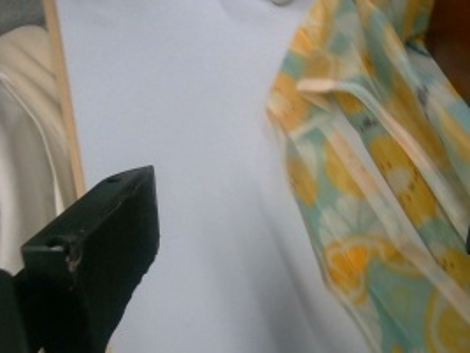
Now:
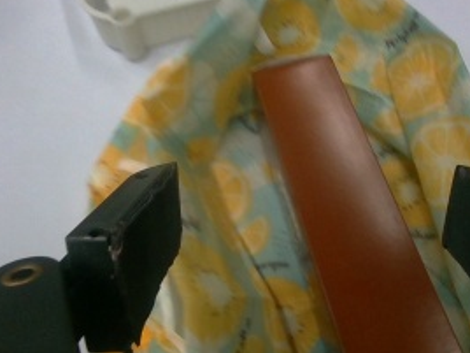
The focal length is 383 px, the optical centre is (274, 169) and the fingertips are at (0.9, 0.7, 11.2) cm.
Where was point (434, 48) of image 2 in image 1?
out of view
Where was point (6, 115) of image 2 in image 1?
[165, 63]
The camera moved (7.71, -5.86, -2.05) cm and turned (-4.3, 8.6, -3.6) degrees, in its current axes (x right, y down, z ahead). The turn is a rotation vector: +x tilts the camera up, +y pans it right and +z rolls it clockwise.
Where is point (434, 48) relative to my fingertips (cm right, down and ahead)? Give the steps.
Same point in image 1: out of view, so can't triangulate
Estimated depth ≈ 21.8 cm
Right of the camera = (x - centre x) × depth / focal length = (434 - 274) × 21.8 / 383 = 9.1 cm
Down from the camera = (y - centre y) × depth / focal length = (48 - 169) × 21.8 / 383 = -6.9 cm
Offset = (right, down, depth) - fingertips = (9.1, -6.9, 21.8) - (0.9, 0.7, 11.2) = (8.2, -7.6, 10.6) cm
If I closed now, would that point be between the fingertips? no
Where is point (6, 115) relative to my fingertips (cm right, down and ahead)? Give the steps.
Same point in image 1: (165, 63)
Lens distortion: small
Corrected for the turn = (165, 63) rotated by (4.3, -8.6, 3.6) degrees = (104, 15)
Disparity in y = 15 - 115 = -100 px
Pixels from centre = 15 - 169 = -154 px
Depth = (focal length × move down - pixels from centre × move ahead) / disparity = (383 × (-5.86) - (-154) × (-2.05)) / (-100) = (-2244.38 - 315.7) / (-100) = -2560.08 / (-100) = 25.6 cm
Right of the camera ≈ -18.2 cm
Down from the camera ≈ -3.7 cm
Offset = (right, down, depth) - fingertips = (-18.2, -3.7, 25.6) - (0.9, 0.7, 11.2) = (-19.1, -4.4, 14.4) cm
If I closed now, would that point be between the fingertips? no
